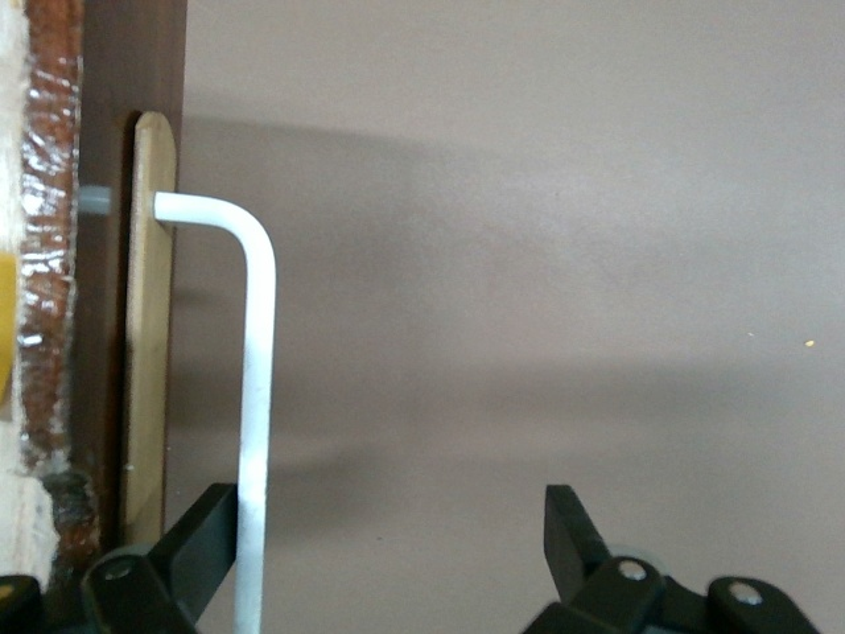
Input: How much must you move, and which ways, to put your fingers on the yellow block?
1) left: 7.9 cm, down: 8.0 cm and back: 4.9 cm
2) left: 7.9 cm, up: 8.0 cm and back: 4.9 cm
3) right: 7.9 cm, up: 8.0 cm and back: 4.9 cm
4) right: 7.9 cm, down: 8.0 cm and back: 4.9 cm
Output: 2
